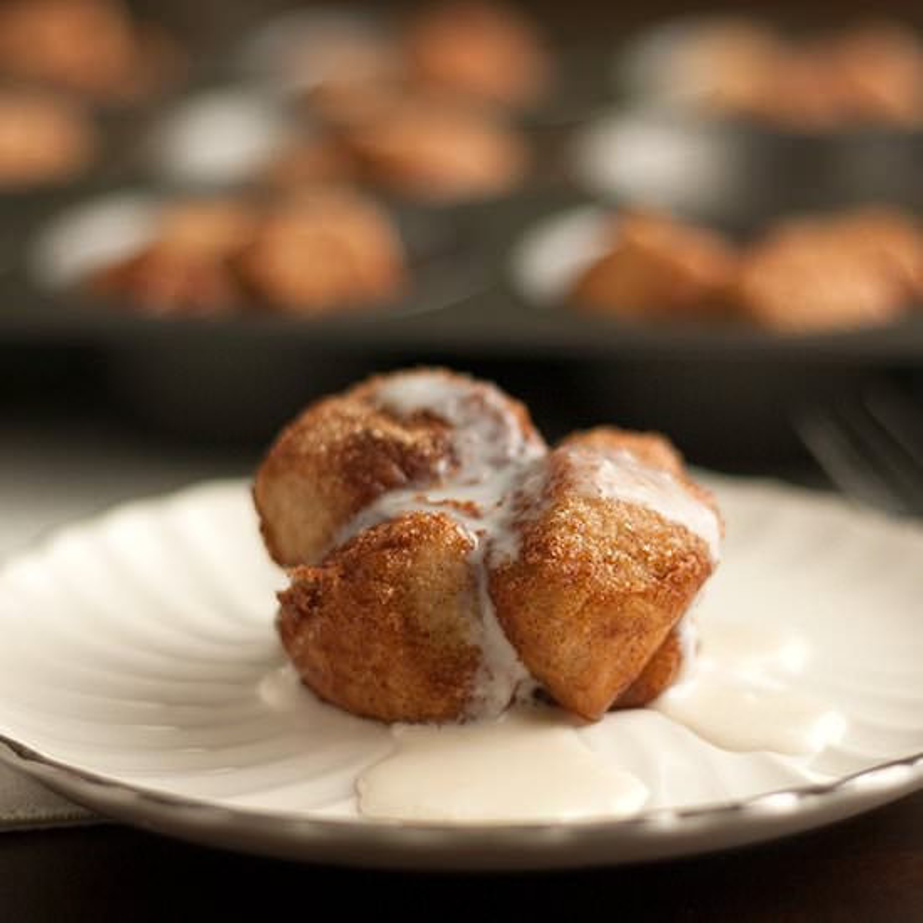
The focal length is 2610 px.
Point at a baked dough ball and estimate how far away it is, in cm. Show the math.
Location: (479, 554)
Edge pixels: (260, 517), (697, 588)
Size in the image = √((697 − 260)² + (588 − 517)²) = 443 px
Real size ≈ 6.8 cm
Depth = focal length × real size ÷ size in the image = 2610 × 6.8 ÷ 443 = 40.1 cm
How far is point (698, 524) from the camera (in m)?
0.408
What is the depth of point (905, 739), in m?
0.397
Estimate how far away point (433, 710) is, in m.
0.395
